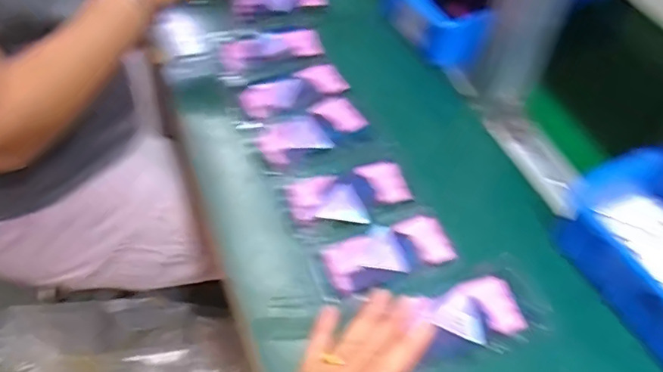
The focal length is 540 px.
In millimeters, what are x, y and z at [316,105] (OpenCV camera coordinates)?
(-15, -84, 563)

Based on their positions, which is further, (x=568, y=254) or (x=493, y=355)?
(x=568, y=254)

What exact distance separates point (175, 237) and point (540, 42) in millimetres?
493

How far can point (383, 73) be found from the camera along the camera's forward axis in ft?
1.96

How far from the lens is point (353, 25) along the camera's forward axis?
26.02 inches

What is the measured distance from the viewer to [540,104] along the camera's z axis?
0.55 m

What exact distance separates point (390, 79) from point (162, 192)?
12.74 inches

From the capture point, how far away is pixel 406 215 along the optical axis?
48.8 centimetres

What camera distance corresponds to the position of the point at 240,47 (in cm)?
61.1

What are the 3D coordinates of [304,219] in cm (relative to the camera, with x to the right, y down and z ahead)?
(-2.4, 3.0, 48.4)

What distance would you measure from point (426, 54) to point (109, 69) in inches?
13.92

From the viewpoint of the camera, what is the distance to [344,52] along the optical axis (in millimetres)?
618

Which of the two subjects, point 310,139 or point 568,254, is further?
point 310,139

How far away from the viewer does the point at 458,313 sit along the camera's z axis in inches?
16.60

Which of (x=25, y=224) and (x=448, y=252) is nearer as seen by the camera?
(x=448, y=252)

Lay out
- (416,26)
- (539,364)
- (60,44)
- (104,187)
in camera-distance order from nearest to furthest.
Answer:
(539,364) < (60,44) < (416,26) < (104,187)

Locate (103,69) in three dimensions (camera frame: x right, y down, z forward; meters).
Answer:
(-0.245, -0.125, 0.578)

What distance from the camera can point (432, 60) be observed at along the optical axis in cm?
60.8

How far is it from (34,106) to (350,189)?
325 millimetres

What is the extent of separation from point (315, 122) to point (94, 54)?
0.777 ft

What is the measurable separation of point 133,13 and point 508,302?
0.46m

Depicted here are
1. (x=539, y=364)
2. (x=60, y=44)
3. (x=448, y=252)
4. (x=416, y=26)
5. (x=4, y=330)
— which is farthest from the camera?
(x=4, y=330)

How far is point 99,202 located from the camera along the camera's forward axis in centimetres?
66.2
